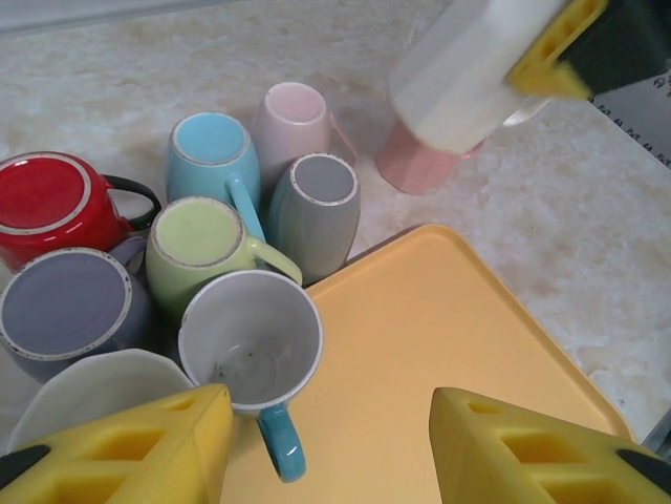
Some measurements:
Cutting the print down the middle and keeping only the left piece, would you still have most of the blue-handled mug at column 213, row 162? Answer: yes
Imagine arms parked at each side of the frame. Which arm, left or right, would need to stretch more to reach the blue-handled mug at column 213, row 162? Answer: right
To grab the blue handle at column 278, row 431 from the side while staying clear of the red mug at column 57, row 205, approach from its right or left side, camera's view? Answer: right
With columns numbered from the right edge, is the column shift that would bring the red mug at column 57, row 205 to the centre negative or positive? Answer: negative
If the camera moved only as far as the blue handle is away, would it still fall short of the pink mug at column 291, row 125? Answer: yes
